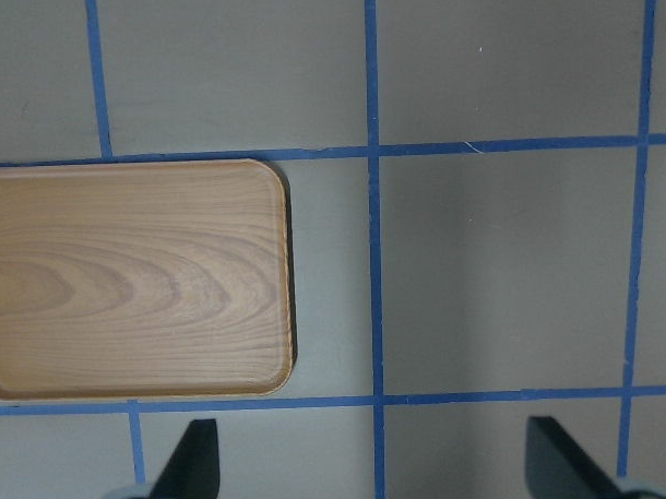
In this photo, does the surface at (x=430, y=57) lie less than 91 cm from the point the shot was taken from?
yes
Where along the depth axis is the surface at (x=67, y=289), counting from the camera?
48.1 cm
Tell me how far into the scene the surface at (x=654, y=163) sits, measured from the camera.
46.1 cm
Report the depth difference of the surface at (x=391, y=24) with respect to the surface at (x=570, y=440).
31.2 cm
depth of the surface at (x=201, y=390)
49.6 cm
How far does the surface at (x=654, y=163) sit from the surface at (x=406, y=424)?
33.7 cm
